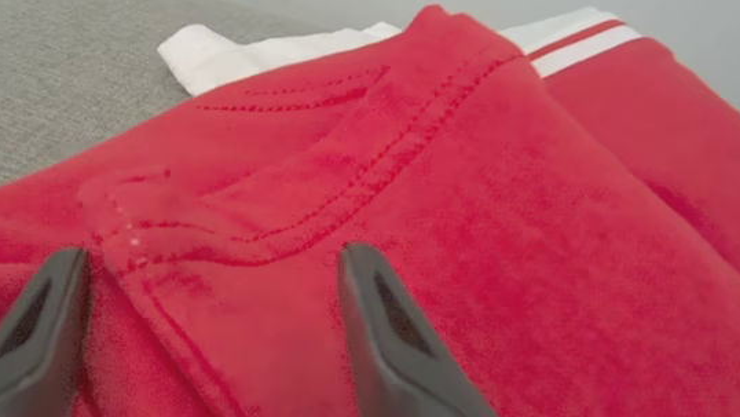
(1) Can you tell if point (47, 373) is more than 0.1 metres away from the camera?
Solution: Nope
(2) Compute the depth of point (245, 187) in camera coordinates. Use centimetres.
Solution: Point (245, 187) sits about 14.5 centimetres away.
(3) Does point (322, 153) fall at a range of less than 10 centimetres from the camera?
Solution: Nope
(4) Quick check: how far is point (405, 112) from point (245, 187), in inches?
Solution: 1.6 inches
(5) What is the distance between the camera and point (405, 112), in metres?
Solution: Estimated at 0.156 metres.
